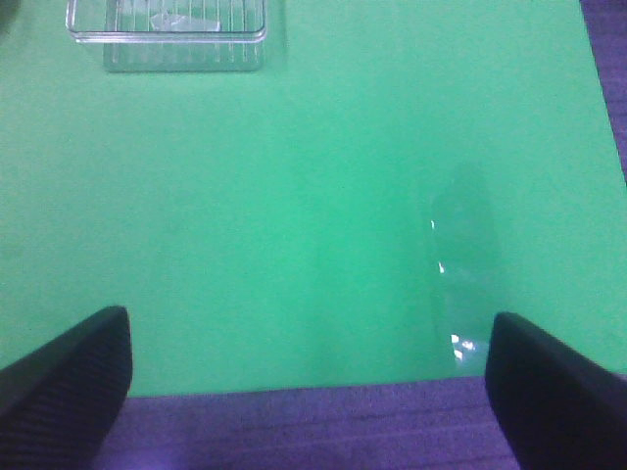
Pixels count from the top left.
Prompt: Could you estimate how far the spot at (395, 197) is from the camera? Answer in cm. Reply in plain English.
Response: About 36.3 cm from the camera.

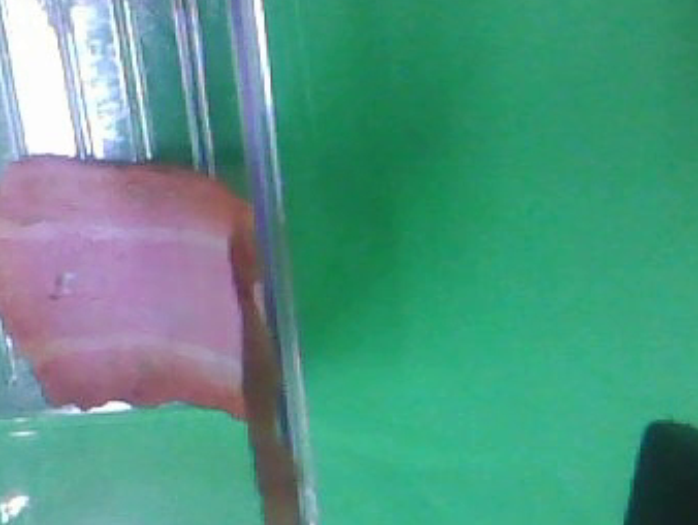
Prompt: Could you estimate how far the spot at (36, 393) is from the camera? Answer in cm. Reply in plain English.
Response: About 20.7 cm from the camera.

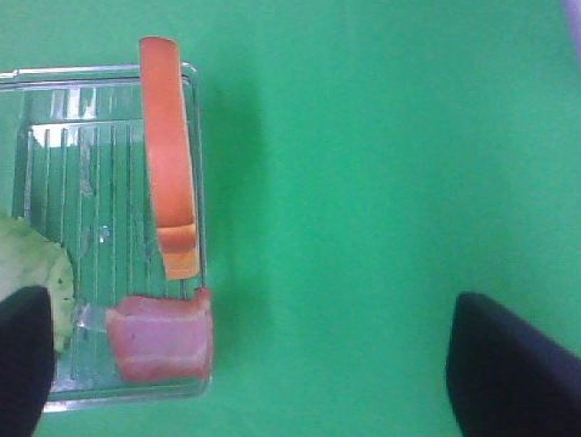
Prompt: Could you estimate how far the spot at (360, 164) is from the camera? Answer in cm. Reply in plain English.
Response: About 41.4 cm from the camera.

